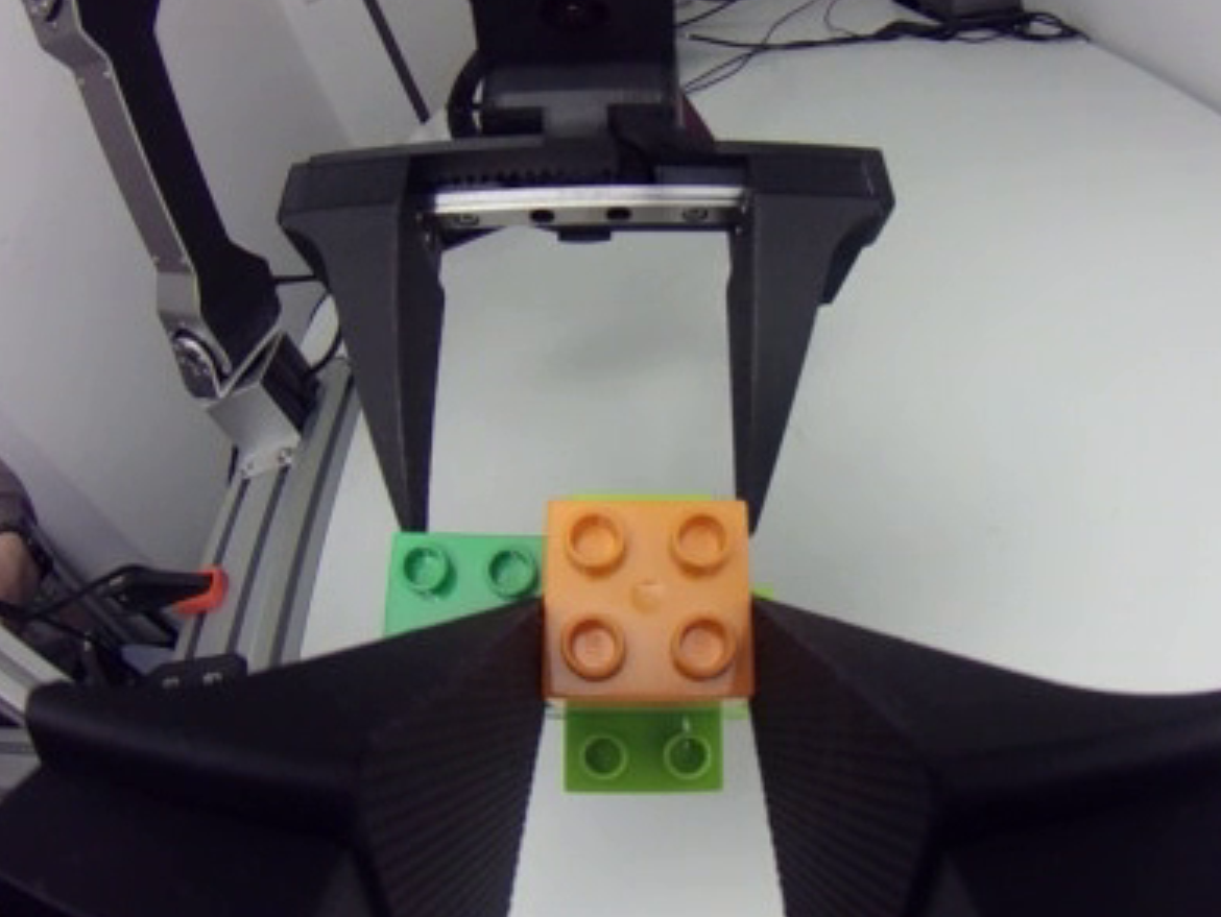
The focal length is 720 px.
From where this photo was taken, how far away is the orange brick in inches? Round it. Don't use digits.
Four inches
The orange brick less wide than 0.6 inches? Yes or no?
No
